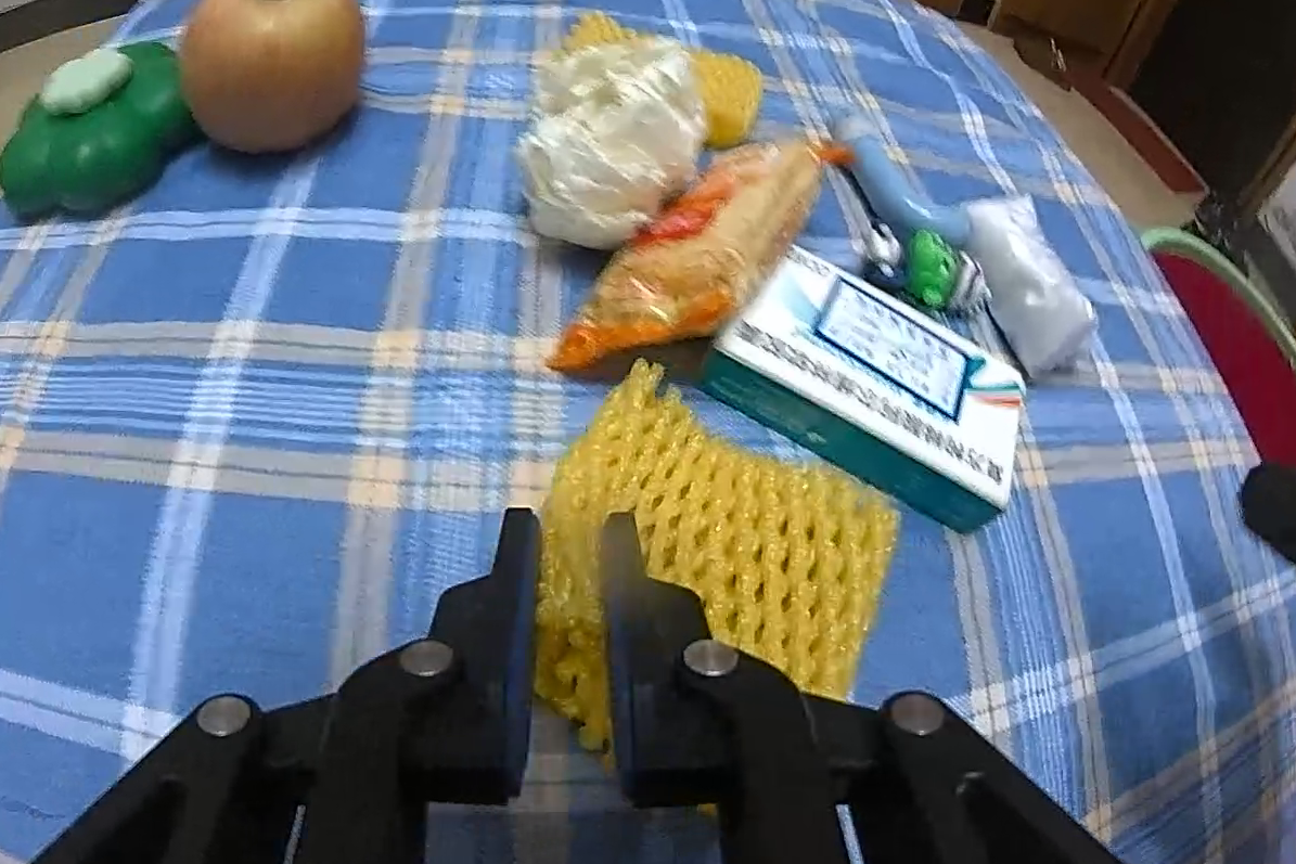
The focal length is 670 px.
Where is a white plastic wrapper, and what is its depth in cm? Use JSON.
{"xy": [613, 139], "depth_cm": 16.8}
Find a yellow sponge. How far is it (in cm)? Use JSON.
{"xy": [787, 550], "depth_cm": 13.0}
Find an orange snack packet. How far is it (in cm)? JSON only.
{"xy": [679, 281], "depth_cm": 15.7}
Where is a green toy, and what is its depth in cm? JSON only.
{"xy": [106, 124], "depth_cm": 18.2}
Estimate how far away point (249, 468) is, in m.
0.145
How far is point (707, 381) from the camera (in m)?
0.168
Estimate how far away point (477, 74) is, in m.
0.251
